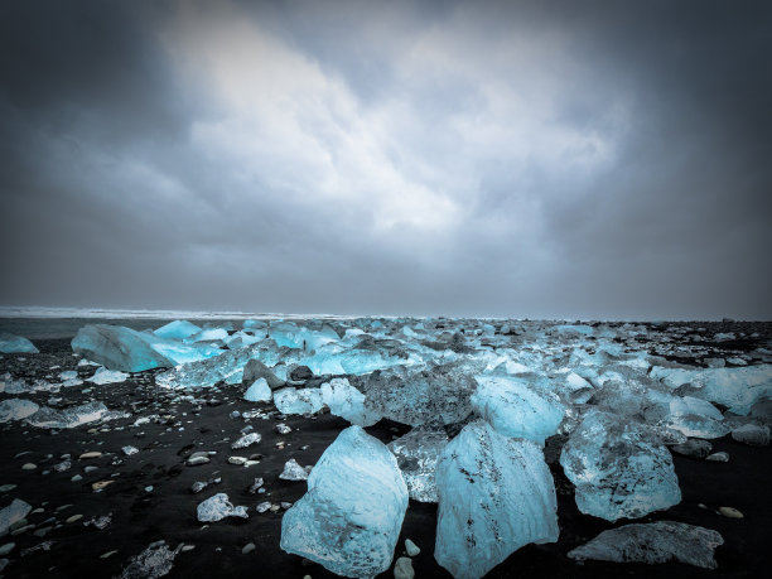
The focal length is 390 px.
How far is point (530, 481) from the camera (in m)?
1.110
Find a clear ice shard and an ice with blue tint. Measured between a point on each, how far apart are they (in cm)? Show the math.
Clear ice shard: at (654, 544), depth ≈ 99.6 cm
Ice with blue tint: at (618, 467), depth ≈ 122.5 cm
Difference across the image ≈ 10.3 cm
Depth difference = 122.5 - 99.6 = 22.9 cm
Distance = √(difference across the image² + depth difference²) = √(10.3² + 22.9²) = 25.1 cm
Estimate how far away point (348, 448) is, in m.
1.182
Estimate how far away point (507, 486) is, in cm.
106.5
